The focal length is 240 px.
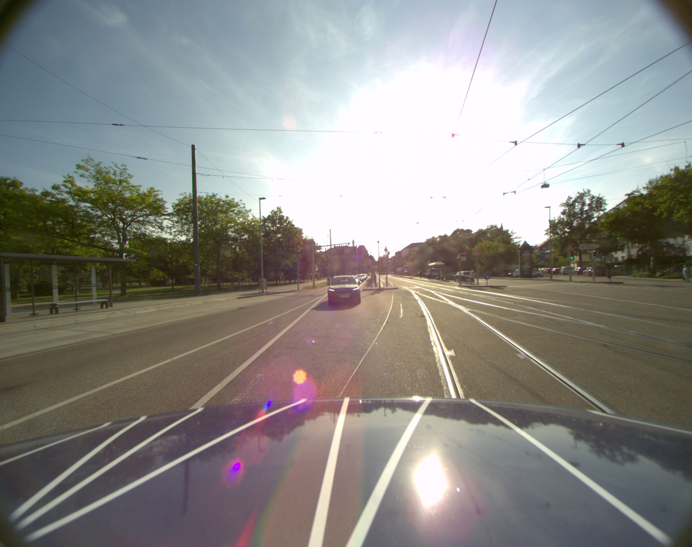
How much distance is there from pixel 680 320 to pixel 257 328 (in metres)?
12.3

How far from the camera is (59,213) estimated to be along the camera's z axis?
19.7m

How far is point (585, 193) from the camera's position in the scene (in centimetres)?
4992

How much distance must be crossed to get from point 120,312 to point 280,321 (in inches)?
330

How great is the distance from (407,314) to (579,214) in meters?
61.7

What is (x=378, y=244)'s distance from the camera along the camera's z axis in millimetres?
24116

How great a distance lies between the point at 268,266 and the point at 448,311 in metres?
28.8

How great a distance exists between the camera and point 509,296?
13.7 m

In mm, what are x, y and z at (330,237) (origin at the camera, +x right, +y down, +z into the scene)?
(-3622, -8251, 52307)

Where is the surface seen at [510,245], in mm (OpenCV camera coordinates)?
(31596, -5843, 46991)

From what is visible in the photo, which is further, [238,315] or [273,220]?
[273,220]

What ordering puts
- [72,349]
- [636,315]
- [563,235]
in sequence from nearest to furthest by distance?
[72,349], [636,315], [563,235]

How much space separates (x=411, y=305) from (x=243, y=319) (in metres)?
7.59

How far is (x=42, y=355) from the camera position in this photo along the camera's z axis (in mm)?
5939

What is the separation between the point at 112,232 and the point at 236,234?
10.8 meters

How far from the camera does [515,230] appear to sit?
75.0 m

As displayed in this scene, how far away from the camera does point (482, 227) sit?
262ft

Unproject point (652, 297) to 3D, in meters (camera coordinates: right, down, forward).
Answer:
(13.78, 0.97, 10.97)

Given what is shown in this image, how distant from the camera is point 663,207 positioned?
21.7 metres

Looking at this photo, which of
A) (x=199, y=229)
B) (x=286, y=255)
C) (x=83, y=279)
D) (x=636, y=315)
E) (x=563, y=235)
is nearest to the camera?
(x=636, y=315)

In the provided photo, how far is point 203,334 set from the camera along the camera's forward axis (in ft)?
25.1

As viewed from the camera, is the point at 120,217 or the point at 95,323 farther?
the point at 120,217

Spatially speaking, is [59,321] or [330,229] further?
[330,229]
